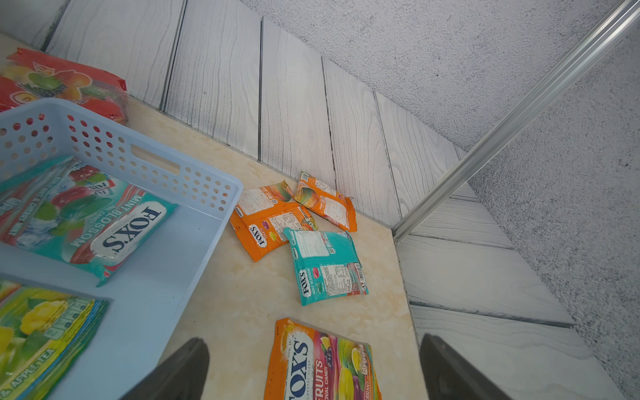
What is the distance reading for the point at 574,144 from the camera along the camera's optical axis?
1.390 ft

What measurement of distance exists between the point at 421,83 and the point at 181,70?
0.502m

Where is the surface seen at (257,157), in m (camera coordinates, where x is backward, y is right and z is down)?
(-0.552, -0.143, -0.128)

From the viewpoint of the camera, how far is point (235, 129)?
0.516 metres

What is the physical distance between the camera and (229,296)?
312mm

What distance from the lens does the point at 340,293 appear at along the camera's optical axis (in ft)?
1.276

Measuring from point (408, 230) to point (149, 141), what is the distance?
575 millimetres

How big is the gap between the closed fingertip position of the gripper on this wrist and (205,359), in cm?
4.4

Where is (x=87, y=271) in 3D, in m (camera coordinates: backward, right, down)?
(-0.244, -0.249, 0.059)

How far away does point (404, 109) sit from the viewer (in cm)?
47.7

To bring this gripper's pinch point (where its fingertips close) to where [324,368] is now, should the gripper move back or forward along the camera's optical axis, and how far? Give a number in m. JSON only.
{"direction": "forward", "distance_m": 0.200}

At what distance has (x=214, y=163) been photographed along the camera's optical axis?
45.9 centimetres

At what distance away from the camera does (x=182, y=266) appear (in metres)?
0.301

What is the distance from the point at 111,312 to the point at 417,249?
0.589 meters

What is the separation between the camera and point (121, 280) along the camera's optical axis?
10.22 inches

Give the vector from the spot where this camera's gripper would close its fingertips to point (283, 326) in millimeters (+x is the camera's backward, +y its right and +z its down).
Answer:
(-212, -45, 95)

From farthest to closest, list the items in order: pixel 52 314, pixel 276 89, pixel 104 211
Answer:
pixel 276 89
pixel 104 211
pixel 52 314

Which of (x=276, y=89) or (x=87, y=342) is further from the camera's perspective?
(x=276, y=89)

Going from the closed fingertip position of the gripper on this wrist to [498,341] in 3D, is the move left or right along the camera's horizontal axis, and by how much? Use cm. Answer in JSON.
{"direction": "right", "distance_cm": 30.1}

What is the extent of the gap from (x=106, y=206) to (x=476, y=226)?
66.1 cm

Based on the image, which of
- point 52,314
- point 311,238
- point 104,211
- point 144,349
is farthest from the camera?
point 311,238

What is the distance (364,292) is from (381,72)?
1.382 feet

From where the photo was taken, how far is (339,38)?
44.9cm

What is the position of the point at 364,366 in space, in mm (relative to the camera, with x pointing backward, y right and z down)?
(-330, 71, 211)

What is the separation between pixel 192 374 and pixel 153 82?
0.587 meters

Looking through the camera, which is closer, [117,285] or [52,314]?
[52,314]

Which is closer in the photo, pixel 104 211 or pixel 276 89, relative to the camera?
pixel 104 211
